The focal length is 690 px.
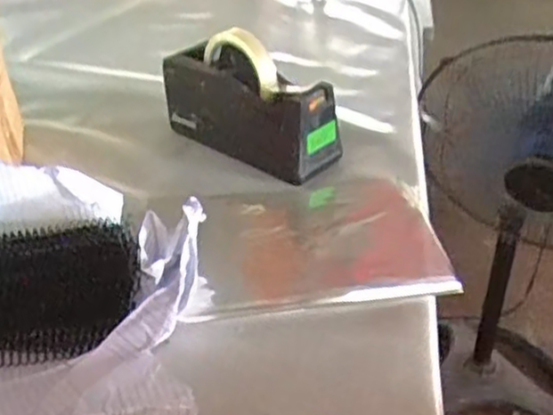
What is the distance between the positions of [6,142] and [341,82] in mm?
421

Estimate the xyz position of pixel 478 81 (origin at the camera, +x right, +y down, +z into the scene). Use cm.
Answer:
(28.6, -17.8, 98.1)

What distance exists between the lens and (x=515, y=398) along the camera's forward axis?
1377 millimetres

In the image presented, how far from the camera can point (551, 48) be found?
88.2 centimetres

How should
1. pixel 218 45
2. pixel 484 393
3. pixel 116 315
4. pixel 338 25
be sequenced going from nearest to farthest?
pixel 116 315
pixel 218 45
pixel 338 25
pixel 484 393

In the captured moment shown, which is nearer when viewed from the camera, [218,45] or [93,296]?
[93,296]

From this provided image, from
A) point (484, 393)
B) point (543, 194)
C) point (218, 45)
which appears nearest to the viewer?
point (218, 45)

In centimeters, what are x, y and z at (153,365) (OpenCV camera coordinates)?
(-8.9, 11.5, 49.9)

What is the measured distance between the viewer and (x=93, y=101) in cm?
84.7

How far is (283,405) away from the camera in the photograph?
47.7cm

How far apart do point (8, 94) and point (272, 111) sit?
0.912 feet

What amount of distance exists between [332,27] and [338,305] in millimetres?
592

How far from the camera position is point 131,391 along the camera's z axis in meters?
0.480

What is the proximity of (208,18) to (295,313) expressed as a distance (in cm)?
70.7

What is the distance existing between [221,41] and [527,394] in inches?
40.72

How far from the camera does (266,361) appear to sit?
50.6 centimetres

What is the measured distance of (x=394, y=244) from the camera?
0.625 meters

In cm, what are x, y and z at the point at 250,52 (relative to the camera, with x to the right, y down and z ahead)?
(-2.6, -15.7, 69.8)

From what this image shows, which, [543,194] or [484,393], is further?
[484,393]

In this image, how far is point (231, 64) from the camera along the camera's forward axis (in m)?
0.709

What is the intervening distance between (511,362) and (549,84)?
2.410ft

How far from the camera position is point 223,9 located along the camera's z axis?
1107mm
